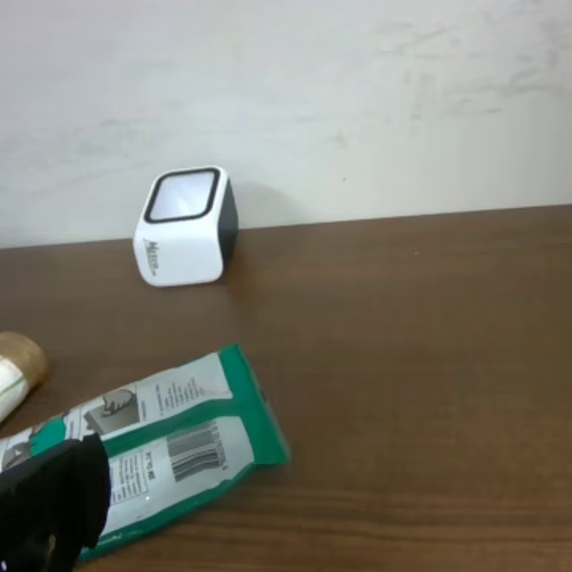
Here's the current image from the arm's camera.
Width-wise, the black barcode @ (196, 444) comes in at 3 centimeters.
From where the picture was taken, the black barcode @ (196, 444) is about 32 centimeters away.
